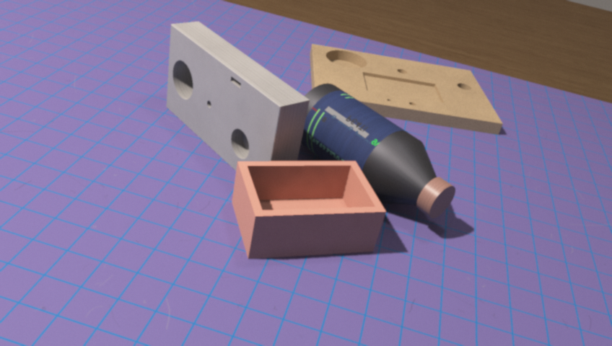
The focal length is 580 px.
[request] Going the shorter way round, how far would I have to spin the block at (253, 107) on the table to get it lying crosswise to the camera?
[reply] About 50 deg.
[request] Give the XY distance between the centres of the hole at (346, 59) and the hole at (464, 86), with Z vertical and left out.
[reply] About 0.144 m.
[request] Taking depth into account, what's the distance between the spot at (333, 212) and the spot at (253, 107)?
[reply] About 0.107 m.
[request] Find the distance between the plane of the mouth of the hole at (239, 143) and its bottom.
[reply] About 0.012 m.
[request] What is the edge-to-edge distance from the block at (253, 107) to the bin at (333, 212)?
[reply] About 0.005 m.
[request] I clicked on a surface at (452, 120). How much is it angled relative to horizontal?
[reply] About 89 deg.
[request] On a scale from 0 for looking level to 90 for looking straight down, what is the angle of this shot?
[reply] About 33 deg.
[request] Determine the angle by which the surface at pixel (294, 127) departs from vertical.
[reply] About 0 deg.
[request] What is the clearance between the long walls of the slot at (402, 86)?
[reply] About 0.048 m.
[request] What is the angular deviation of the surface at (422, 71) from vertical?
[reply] About 90 deg.
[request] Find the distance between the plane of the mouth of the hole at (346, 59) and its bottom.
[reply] About 0.013 m.
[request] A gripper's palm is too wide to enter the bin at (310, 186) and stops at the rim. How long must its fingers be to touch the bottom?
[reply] About 0.032 m.
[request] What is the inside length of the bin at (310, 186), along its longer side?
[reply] About 0.083 m.
